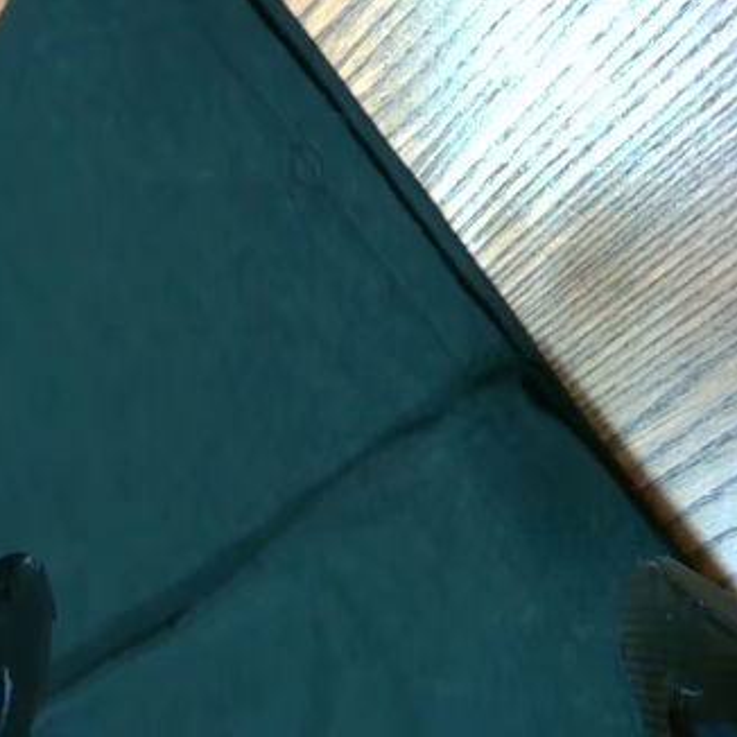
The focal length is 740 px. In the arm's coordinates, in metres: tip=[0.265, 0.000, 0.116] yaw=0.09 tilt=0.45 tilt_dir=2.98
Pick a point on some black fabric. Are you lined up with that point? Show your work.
Black fabric: pixel (163, 376)
Spot straight below the gripper: (528, 324)
Offset right in the picture ~ -0.130 m
Offset up in the picture ~ -0.038 m
Picture right, in the arm's axes = (cos(yaw), sin(yaw)) = (cos(0.09), sin(0.09)) = (0.996, 0.090)
Picture up, in the arm's axes = (-sin(yaw), cos(yaw)) = (-0.090, 0.996)
Move = offset right * picture right + offset up * picture up = -0.130 * (0.996, 0.090) + (-0.038) * (-0.090, 0.996) = (-0.126, -0.050) m
New position = tip + move = (0.265, 0.000) + (-0.126, -0.050) = (0.139, -0.050) m
Length of the move = sqrt((-0.126)**2 + (-0.050)**2) = 0.136 m
Lined up (within 0.02 m)? 0.136 >= 0.02, so no
